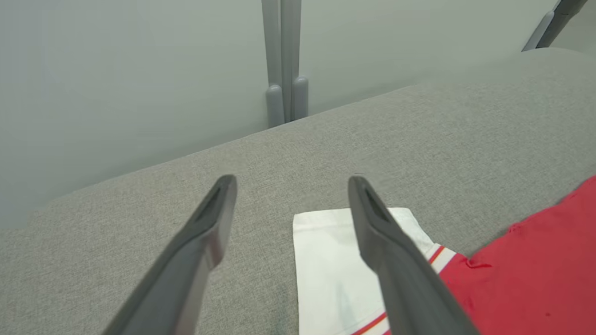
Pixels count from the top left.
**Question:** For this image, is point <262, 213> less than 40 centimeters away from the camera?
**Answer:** yes

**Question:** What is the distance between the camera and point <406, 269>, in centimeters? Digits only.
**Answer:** 7.0

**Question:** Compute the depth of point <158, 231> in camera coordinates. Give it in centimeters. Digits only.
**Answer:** 27.5

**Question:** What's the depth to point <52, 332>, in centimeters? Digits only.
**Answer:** 21.8

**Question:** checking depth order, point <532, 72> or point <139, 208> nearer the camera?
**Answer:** point <139, 208>

